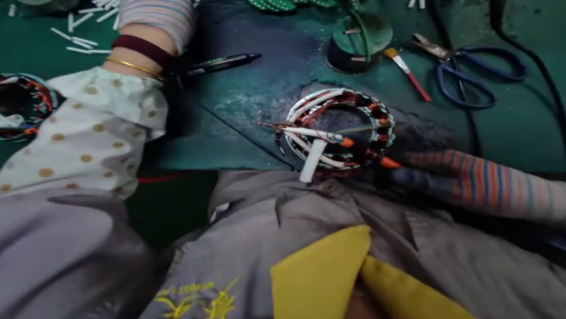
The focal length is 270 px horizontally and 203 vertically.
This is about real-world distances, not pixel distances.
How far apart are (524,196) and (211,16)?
1.390 ft

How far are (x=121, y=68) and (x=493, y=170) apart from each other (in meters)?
0.360

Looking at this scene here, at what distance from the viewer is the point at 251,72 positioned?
33.9 cm

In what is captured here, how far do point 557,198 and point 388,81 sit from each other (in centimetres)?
21.1

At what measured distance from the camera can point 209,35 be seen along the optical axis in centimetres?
33.1

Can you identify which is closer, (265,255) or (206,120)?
(265,255)

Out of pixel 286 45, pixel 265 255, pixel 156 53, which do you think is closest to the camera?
pixel 265 255

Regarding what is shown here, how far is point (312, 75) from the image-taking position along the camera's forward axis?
0.333 meters

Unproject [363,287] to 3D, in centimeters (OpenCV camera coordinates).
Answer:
(5.1, 10.6, 20.2)

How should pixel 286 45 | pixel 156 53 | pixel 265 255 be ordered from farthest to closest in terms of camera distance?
1. pixel 286 45
2. pixel 156 53
3. pixel 265 255

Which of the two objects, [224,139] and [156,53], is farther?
[224,139]

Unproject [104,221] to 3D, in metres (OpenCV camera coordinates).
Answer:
(-0.147, 0.066, 0.234)

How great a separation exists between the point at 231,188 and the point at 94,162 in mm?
265

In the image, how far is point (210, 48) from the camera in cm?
33.5

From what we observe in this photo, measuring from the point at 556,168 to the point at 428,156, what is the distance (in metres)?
0.210

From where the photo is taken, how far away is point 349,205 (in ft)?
0.986

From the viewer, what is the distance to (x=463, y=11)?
1.005ft

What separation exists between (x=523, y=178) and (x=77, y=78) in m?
0.408

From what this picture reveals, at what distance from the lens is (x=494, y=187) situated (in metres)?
0.238

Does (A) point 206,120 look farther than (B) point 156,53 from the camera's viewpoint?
Yes

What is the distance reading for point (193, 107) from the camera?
35.6cm

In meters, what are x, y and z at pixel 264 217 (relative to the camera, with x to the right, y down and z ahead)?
(-0.017, 0.065, 0.253)

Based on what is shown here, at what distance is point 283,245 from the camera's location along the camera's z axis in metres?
0.223
